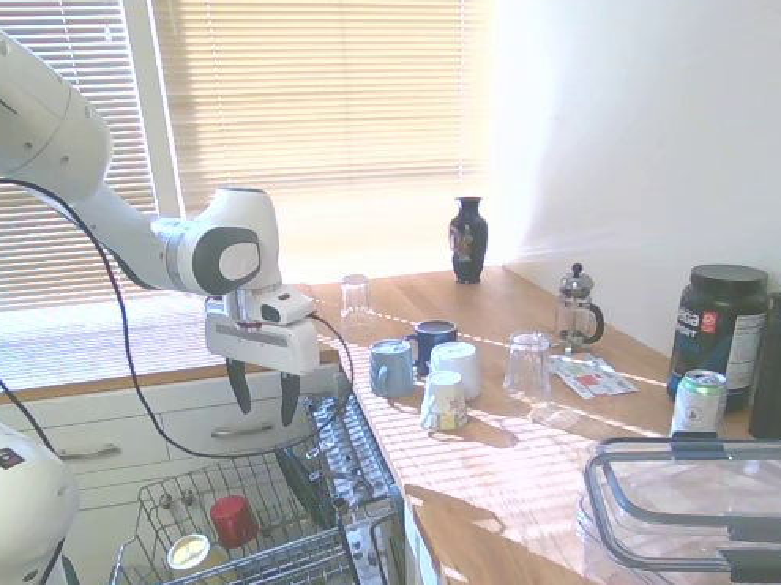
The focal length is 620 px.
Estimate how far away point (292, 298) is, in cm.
86.8
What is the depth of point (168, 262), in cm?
76.8
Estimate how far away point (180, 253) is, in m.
0.755
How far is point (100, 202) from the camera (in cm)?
72.9
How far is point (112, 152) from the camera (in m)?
0.607
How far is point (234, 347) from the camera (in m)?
0.935
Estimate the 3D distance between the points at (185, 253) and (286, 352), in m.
0.203
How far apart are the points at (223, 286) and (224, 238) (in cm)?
5.9
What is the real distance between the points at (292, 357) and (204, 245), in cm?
20.6
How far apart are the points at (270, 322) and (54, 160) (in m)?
0.359
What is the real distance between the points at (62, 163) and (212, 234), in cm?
20.9
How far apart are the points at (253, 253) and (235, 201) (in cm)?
7.2
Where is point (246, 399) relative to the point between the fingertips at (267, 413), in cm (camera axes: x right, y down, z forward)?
-3.5, -2.2, 1.3
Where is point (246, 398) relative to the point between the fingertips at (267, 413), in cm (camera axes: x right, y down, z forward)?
-3.5, -2.4, 1.3
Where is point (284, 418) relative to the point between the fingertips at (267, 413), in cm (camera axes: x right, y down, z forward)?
3.2, 0.5, -3.5
